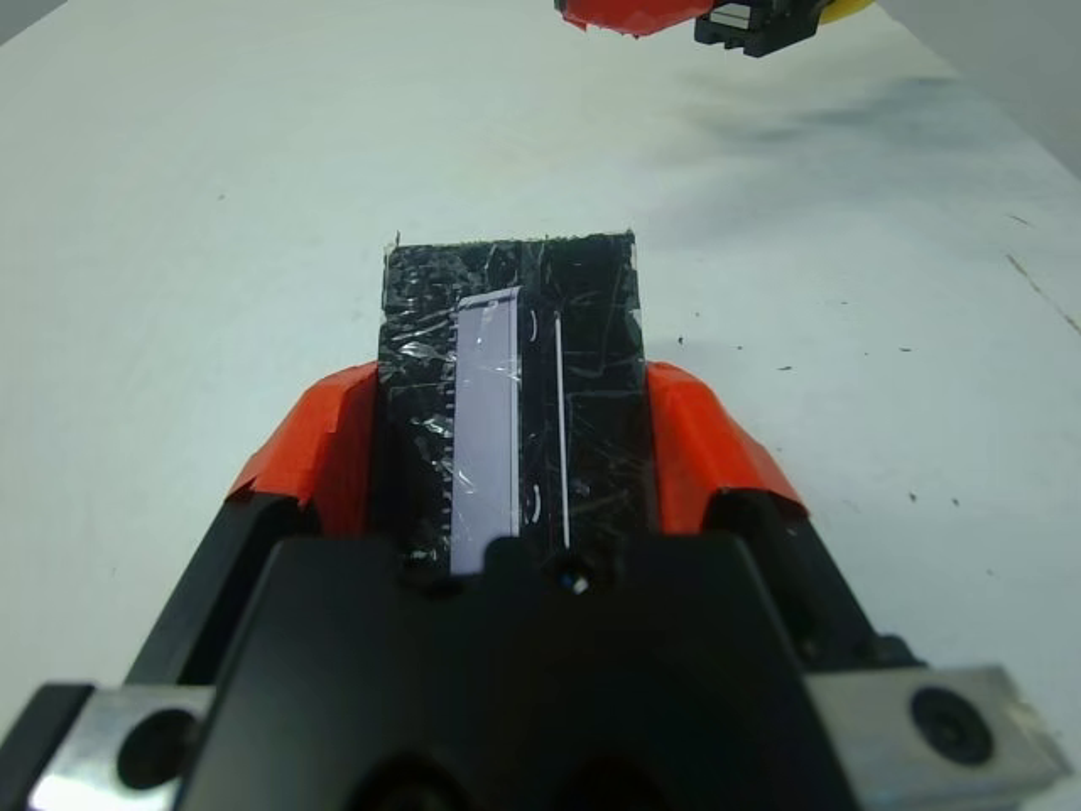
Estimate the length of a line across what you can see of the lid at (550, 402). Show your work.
Real size ~ 5.9 cm
Edges: (377, 412), (647, 397)
Apparent size = sqrt((647 - 377)**2 + (412 - 397)**2) = 270 px
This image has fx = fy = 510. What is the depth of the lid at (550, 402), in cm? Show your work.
Distance from the camera = focal length * real size / apparent size = 510 * 5.9 / 270 = 11.1 cm
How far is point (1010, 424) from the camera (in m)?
0.139
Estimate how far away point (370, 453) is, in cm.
11.0
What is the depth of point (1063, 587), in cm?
11.4
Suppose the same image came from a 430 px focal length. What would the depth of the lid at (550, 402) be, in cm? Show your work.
Distance from the camera = focal length * real size / apparent size = 430 * 5.9 / 270 = 9.4 cm
